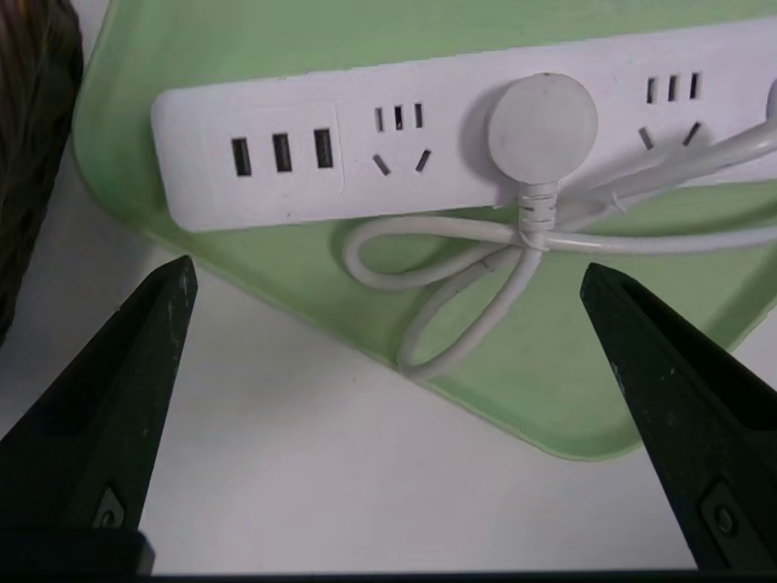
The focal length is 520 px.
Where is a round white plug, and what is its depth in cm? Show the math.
Location: (541, 138)
Endpoints: (543, 73), (543, 183)
Size in pixels = 183 − 73 = 110 px
Real size ≈ 3.1 cm
Depth = focal length × real size ÷ size in pixels = 520 × 3.1 ÷ 110 = 14.7 cm
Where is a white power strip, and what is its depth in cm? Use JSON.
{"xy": [337, 144], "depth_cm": 17.1}
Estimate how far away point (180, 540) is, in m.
0.28
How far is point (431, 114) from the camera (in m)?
0.17
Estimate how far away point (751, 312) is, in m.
0.20
